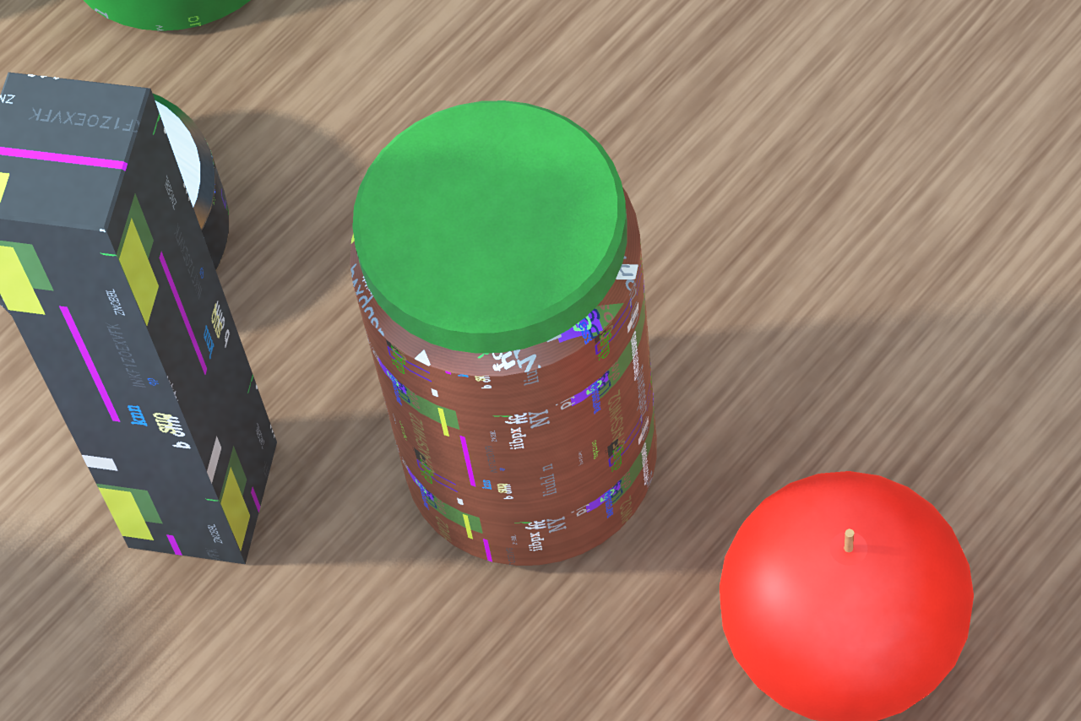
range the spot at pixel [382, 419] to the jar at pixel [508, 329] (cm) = 16.6
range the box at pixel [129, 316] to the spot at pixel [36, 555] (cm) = 17.0
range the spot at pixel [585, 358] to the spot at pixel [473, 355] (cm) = 3.2
